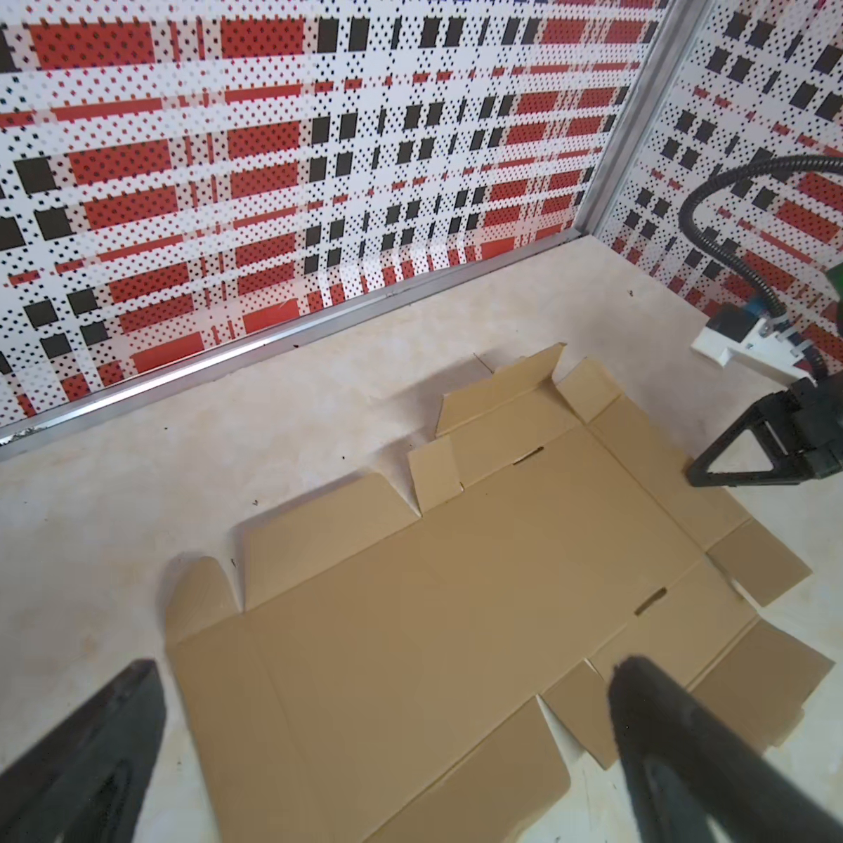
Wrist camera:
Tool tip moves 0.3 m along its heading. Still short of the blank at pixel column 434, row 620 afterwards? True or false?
false
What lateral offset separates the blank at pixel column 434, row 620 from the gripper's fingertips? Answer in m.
0.036 right
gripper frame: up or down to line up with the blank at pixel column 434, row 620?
down
